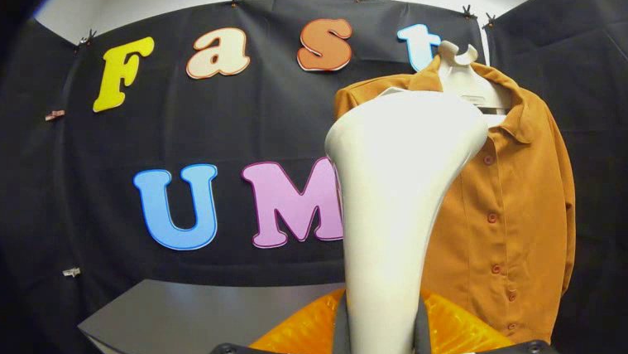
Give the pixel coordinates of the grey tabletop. (196, 326)
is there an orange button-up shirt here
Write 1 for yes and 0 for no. 1
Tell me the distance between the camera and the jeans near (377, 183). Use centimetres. The camera can't see the jeans from here.
